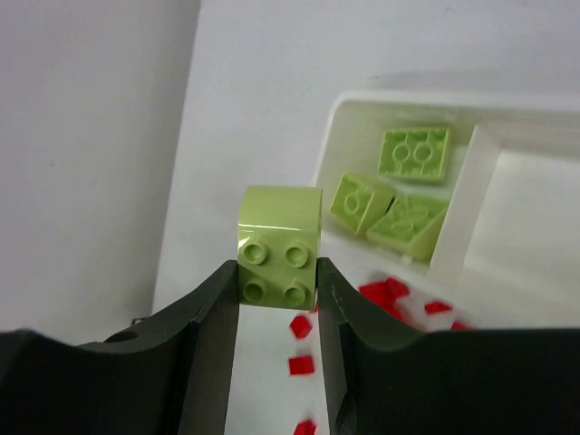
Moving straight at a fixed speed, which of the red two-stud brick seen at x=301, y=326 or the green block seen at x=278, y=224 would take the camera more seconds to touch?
the red two-stud brick

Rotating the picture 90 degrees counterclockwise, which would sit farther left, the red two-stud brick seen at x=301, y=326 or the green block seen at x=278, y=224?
the green block

